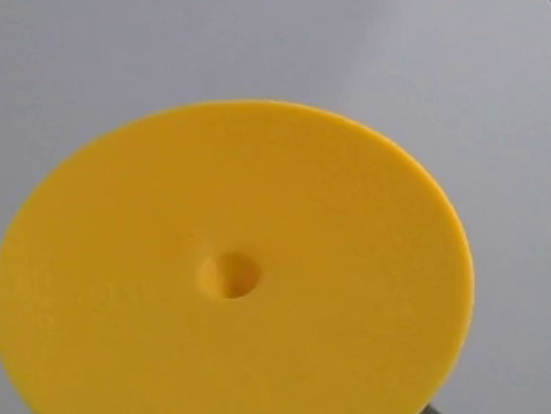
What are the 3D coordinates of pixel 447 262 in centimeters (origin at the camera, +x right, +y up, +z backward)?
(2.5, -0.8, -9.9)

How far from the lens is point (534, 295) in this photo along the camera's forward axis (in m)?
0.666

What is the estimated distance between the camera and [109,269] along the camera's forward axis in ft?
0.337

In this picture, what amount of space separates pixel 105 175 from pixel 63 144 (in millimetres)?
597

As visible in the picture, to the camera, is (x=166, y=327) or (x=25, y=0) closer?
(x=166, y=327)

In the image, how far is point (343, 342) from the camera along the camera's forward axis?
0.309ft

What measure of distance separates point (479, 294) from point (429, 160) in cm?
13.8

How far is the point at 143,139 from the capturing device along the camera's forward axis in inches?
4.56

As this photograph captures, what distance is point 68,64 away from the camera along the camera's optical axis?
68.9 centimetres

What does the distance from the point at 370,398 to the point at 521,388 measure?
62.6cm

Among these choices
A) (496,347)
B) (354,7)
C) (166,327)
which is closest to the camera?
(166,327)

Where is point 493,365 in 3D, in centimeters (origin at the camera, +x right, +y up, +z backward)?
(21.1, -15.3, -65.6)

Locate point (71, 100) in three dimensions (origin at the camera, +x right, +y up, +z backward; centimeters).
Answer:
(-19.4, 10.0, -68.5)

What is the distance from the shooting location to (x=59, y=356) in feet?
0.315

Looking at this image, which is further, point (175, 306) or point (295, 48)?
point (295, 48)

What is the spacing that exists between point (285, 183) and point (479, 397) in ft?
1.991

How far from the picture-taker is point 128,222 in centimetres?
10.7

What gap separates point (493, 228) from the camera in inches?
26.53

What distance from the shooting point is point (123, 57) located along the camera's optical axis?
0.690 meters

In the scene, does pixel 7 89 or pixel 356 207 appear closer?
pixel 356 207

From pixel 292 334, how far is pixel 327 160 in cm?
3.0

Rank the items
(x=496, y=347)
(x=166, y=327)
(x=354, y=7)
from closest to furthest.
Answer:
(x=166, y=327) → (x=496, y=347) → (x=354, y=7)

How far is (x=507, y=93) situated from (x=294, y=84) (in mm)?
210
